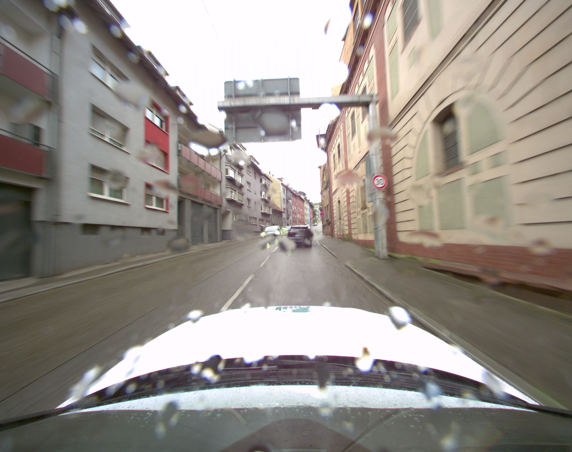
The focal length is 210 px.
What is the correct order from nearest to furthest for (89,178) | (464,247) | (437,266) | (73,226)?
(464,247) < (437,266) < (73,226) < (89,178)

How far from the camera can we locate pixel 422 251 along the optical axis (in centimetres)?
680

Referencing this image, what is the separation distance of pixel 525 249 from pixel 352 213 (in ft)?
36.8

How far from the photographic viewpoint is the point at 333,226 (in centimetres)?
2236

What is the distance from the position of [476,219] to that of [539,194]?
1.30 meters

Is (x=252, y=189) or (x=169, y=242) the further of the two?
(x=252, y=189)

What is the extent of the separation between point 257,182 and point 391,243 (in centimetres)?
3379

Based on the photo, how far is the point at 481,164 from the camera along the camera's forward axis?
4.54 meters

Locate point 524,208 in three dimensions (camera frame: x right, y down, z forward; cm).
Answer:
(406, -28, 371)

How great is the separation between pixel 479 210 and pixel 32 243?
13.3 m

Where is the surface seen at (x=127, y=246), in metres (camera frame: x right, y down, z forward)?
(-8.66, 1.14, 11.38)

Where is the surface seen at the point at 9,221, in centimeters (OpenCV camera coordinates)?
(-901, -9, 688)

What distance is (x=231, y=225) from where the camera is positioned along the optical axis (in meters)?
27.7

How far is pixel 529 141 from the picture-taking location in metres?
3.59

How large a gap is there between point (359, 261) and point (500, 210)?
475 cm

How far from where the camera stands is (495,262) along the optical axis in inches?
169

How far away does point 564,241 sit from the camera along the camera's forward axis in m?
3.18

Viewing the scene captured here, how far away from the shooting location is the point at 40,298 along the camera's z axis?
5.52m

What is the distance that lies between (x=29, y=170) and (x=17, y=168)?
0.28 meters

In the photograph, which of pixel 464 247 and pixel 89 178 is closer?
pixel 464 247

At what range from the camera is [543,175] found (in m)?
3.43

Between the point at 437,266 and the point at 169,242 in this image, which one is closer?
the point at 437,266

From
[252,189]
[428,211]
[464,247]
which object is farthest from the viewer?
[252,189]
